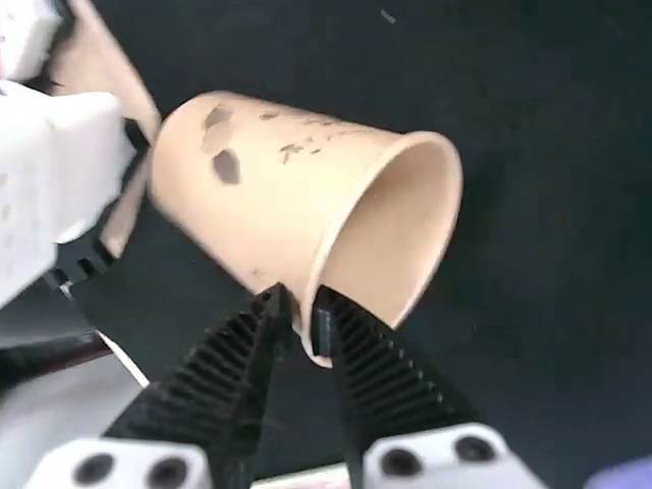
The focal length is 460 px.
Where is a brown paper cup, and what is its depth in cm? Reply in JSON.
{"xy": [307, 201], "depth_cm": 13.4}
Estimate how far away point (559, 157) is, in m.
0.202
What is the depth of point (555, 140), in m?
0.198
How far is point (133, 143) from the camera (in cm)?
20.3
